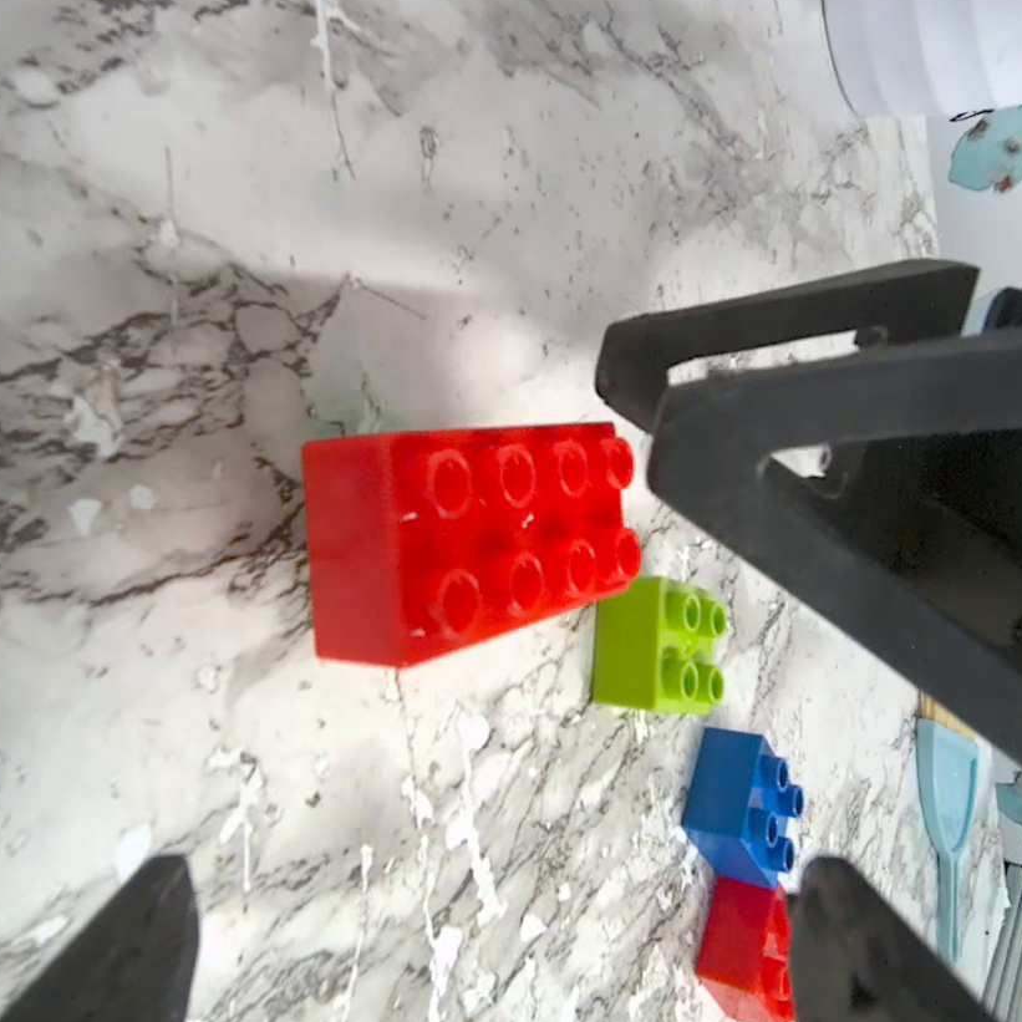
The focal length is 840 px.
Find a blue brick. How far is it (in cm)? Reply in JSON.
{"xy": [741, 796], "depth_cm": 25.2}
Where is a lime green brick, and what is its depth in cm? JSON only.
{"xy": [657, 625], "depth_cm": 21.1}
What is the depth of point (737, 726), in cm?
29.2
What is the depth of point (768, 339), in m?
0.16
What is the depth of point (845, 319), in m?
0.16
